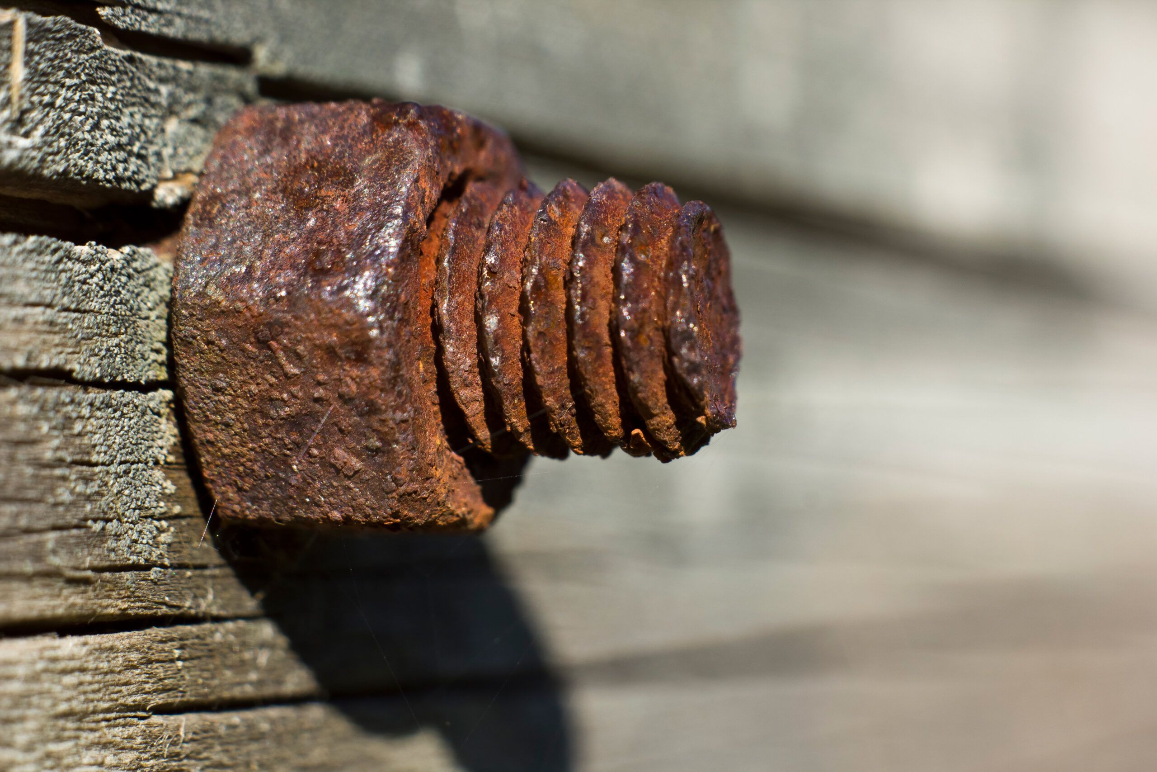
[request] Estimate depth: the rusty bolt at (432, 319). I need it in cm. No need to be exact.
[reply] 6
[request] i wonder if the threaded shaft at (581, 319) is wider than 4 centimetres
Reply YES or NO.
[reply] NO
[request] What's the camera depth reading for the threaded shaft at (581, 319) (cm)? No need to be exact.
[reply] 6
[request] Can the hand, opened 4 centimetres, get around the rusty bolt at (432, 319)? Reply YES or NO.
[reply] YES
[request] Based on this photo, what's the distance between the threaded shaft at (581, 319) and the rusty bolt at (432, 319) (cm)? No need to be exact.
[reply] 1
